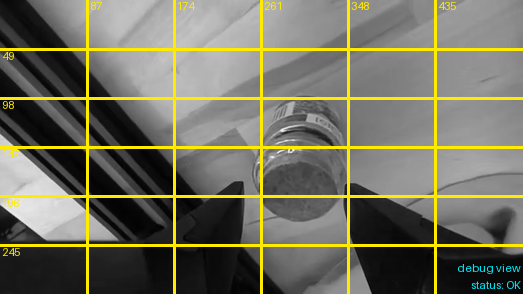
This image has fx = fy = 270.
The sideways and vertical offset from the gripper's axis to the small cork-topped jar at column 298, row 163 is 0.3 cm to the right and 1.6 cm up.
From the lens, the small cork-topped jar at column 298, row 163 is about 9.9 cm away.
